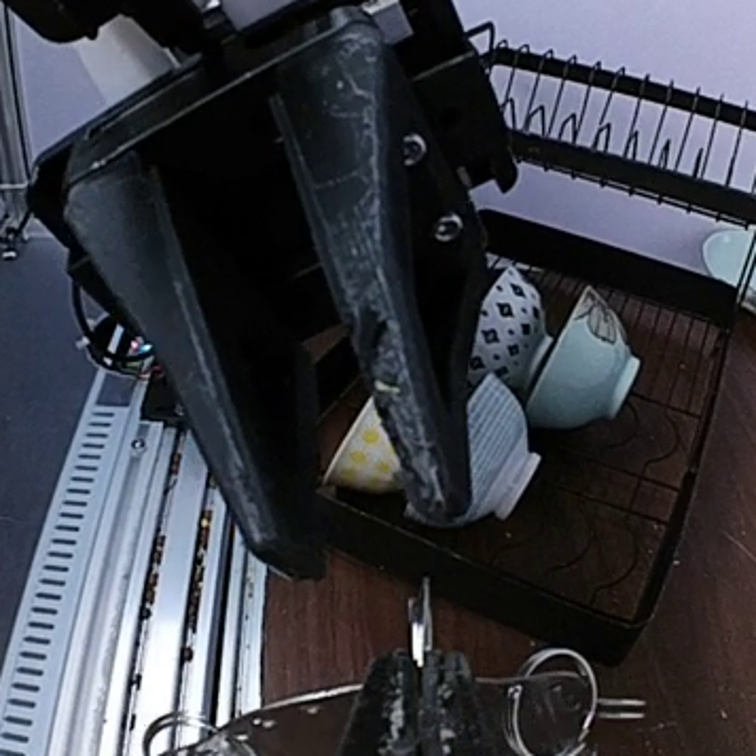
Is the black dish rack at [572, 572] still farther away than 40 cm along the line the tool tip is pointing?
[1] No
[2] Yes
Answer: 1
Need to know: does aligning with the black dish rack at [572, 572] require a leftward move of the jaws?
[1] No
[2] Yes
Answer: 1
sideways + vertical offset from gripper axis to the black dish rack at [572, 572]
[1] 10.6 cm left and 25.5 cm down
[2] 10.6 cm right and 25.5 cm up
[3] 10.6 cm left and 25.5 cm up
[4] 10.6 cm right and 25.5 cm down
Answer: 4
